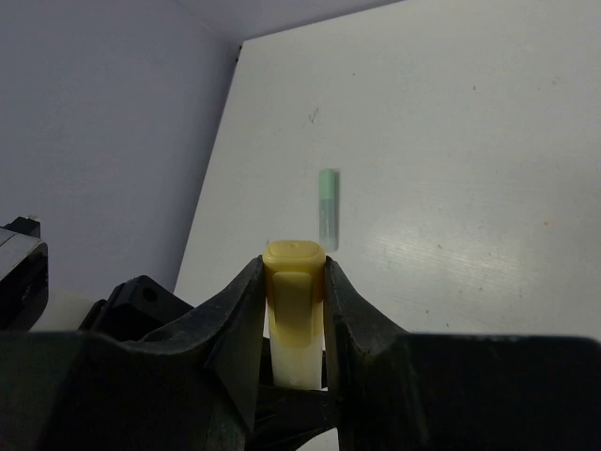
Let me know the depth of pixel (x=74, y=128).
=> 0.605 m
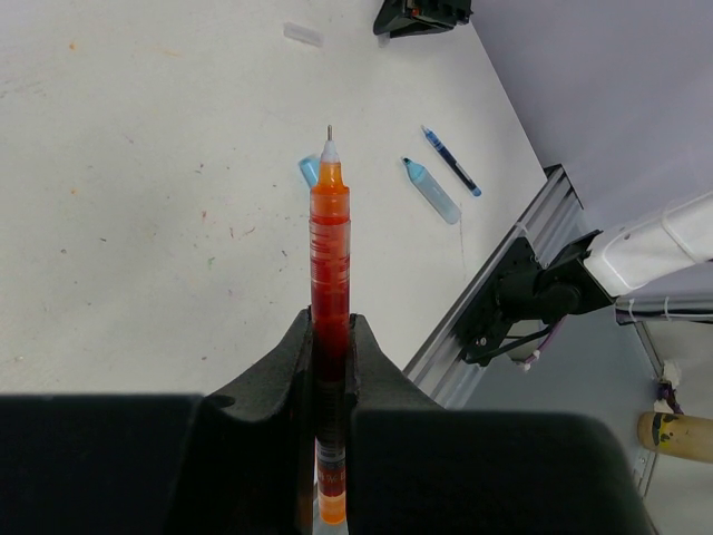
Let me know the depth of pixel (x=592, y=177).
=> 0.709 m
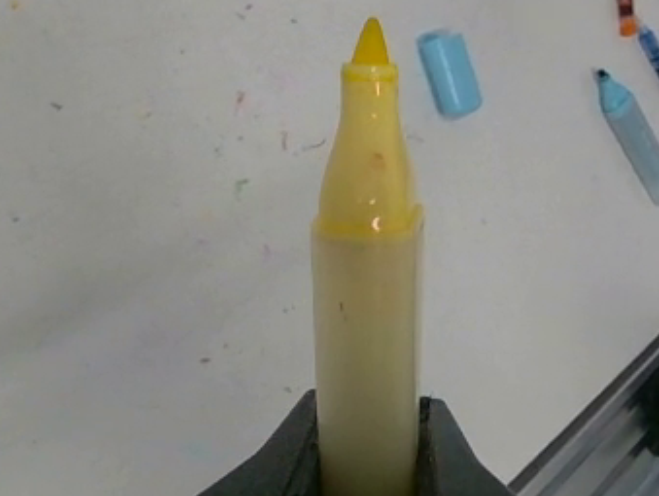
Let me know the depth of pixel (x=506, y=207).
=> 0.431 m
